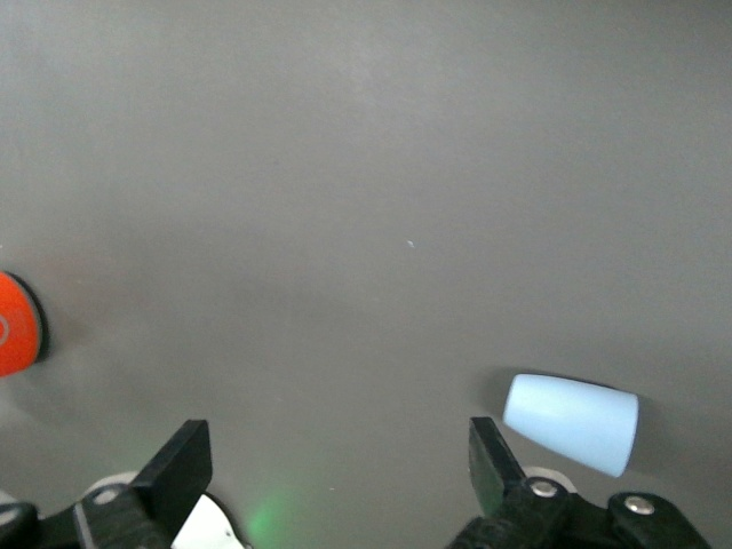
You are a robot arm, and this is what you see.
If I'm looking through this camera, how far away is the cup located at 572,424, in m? 0.394
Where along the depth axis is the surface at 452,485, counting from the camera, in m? 0.524
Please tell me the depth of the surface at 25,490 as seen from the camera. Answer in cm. 86.7
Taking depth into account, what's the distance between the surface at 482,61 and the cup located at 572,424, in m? 0.350
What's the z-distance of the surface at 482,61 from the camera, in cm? 42.6
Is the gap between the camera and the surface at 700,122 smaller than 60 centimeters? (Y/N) Y.
